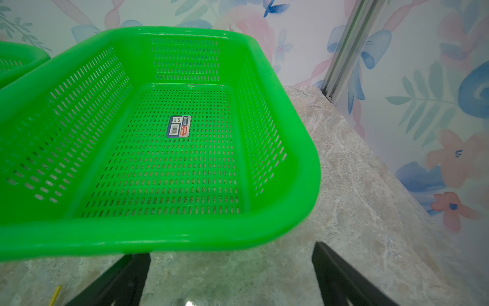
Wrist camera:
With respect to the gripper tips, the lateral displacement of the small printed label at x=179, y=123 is 4in to the left.
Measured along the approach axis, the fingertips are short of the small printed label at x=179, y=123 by 9in.
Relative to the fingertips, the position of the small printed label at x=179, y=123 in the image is higher.
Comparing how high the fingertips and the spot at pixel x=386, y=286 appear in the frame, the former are higher.
